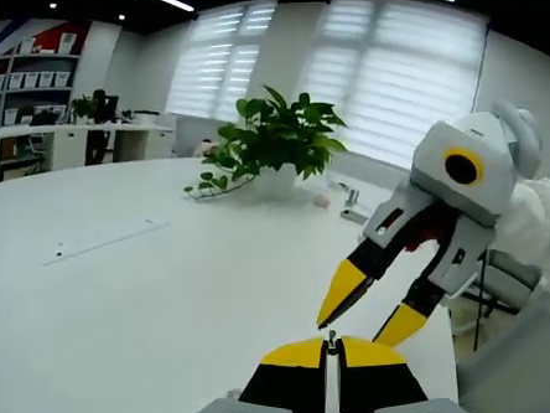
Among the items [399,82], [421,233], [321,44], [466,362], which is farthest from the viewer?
[321,44]

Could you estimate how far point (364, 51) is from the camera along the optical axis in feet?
7.027

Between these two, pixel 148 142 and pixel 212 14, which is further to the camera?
pixel 212 14

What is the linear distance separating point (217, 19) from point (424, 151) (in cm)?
422.6

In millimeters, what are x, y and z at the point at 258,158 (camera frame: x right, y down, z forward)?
(-51, -140, 762)

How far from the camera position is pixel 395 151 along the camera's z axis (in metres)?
2.112

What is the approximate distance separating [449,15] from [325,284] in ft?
9.278

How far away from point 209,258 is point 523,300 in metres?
1.854

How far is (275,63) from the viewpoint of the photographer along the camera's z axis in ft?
8.711

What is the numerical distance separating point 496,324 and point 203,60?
4.568 meters

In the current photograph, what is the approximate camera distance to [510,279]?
122.6 cm

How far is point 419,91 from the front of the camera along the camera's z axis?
6.360ft

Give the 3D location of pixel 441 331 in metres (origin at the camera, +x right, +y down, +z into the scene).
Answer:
(0.257, 0.200, 0.321)

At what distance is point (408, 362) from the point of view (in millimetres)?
258

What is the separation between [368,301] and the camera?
38.9cm

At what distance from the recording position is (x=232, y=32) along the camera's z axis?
118.42 inches
